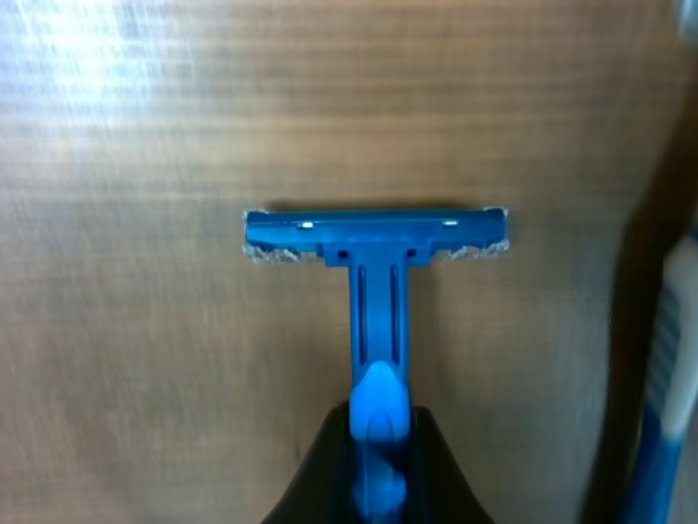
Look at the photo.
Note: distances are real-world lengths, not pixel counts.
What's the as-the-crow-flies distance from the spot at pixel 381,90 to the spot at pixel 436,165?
~1.6 centimetres
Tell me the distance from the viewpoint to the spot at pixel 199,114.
~7.9 centimetres
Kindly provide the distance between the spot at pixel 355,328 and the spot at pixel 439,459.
~2.5 centimetres
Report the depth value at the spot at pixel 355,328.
~8.1 centimetres
